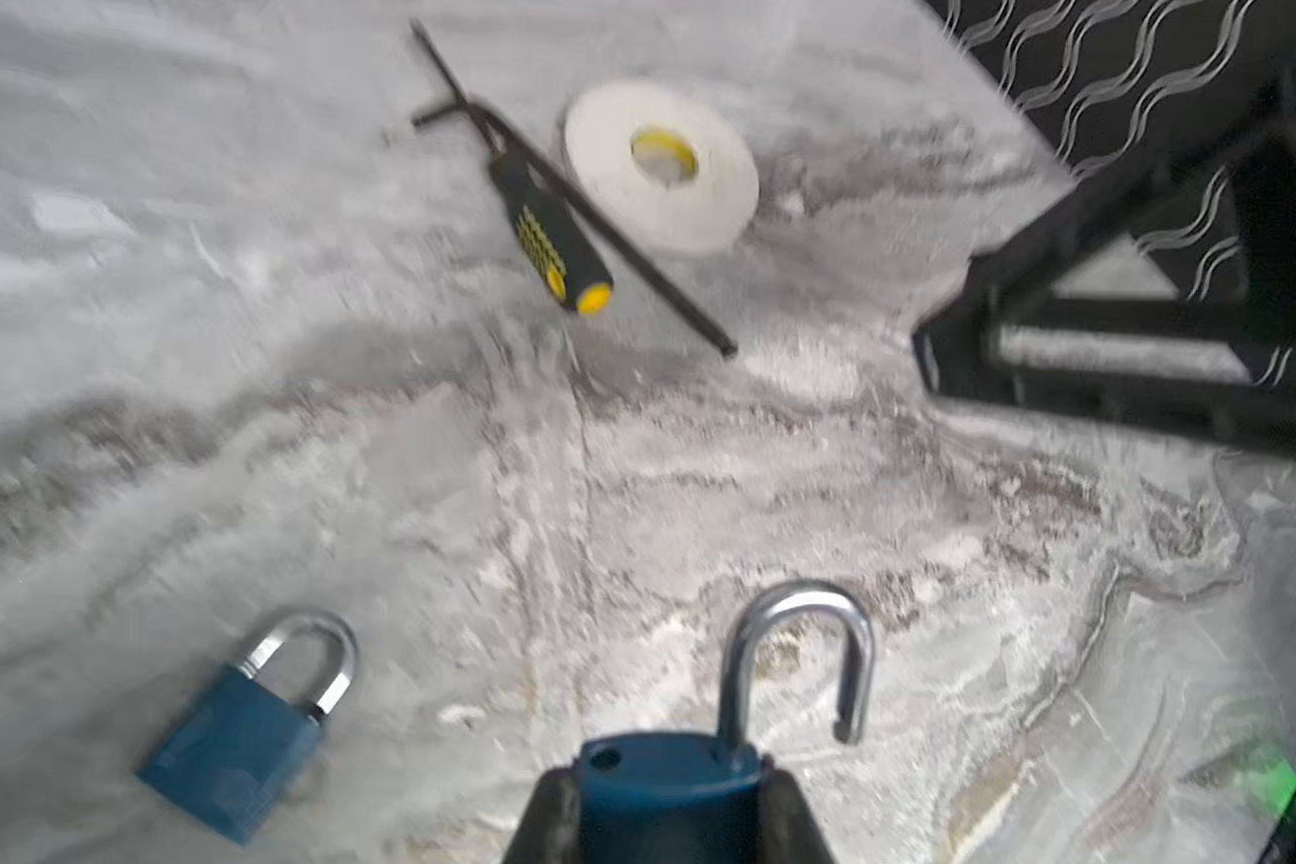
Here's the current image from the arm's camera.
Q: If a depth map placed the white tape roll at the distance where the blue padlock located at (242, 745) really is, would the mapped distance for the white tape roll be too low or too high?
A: too low
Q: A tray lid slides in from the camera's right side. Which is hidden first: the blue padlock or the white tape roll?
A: the white tape roll
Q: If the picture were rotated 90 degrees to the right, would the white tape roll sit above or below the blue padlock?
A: below
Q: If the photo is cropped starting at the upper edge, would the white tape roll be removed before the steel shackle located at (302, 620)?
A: yes
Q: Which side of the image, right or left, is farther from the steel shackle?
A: right
